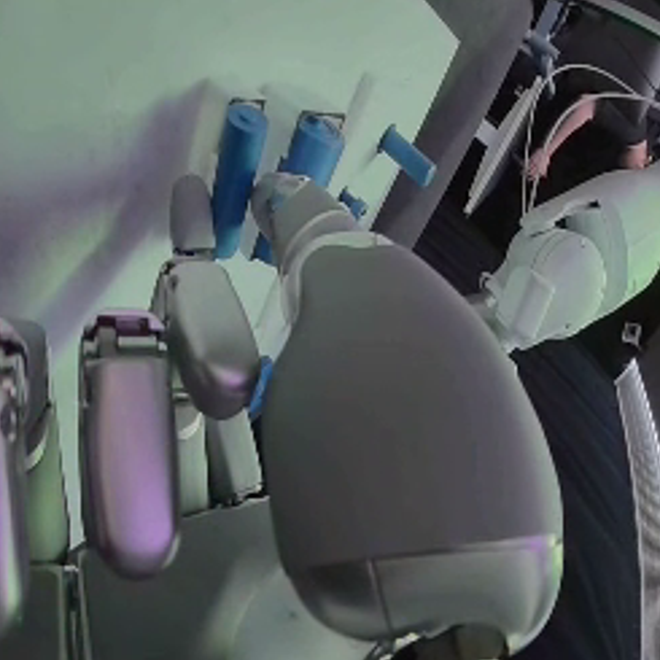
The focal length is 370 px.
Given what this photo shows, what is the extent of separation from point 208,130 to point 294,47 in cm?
5.1

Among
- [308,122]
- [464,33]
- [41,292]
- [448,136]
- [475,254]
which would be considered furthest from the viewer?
[475,254]

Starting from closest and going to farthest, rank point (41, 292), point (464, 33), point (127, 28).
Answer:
point (127, 28) → point (41, 292) → point (464, 33)

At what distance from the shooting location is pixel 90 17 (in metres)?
0.067

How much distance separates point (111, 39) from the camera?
2.97 inches

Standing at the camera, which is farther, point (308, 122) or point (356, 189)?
point (356, 189)

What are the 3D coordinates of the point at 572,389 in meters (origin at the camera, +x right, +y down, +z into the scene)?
(1.605, 0.331, 2.137)

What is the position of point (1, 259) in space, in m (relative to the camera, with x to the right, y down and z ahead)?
(-0.102, -0.016, 0.081)

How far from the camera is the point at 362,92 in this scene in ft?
0.670

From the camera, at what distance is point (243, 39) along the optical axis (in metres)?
0.114

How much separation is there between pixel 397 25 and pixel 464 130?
408 mm

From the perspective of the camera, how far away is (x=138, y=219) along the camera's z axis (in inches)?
4.90

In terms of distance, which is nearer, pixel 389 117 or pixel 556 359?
pixel 389 117

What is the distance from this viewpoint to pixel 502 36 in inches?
16.67

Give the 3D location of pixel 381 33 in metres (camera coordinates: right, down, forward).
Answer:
(0.035, -0.138, 0.185)

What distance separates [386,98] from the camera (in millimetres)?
235

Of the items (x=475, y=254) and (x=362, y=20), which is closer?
(x=362, y=20)

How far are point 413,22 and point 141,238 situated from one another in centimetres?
20.7

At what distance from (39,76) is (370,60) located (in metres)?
0.180

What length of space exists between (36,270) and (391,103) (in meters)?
0.242

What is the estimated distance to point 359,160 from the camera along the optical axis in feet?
0.816

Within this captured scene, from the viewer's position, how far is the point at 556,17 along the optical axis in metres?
1.019

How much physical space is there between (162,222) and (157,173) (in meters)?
0.021
